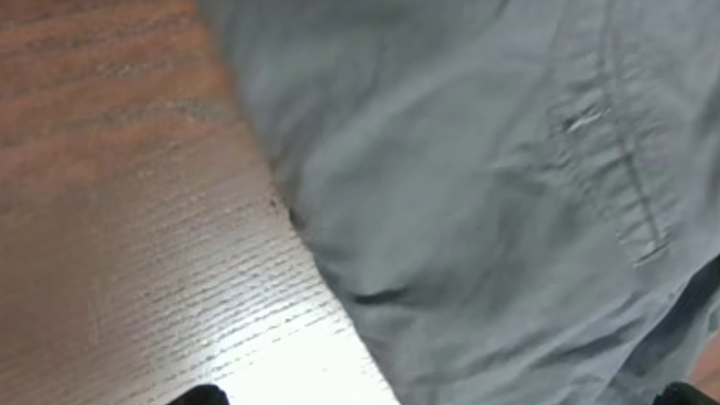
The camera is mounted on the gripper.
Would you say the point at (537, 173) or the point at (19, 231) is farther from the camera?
the point at (537, 173)

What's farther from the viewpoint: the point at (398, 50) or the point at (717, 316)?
the point at (717, 316)

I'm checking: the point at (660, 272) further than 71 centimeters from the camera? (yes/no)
no

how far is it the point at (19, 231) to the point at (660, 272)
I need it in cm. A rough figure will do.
28 centimeters

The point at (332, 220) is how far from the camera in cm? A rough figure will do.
24 centimeters

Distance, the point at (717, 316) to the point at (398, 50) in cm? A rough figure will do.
23 centimeters

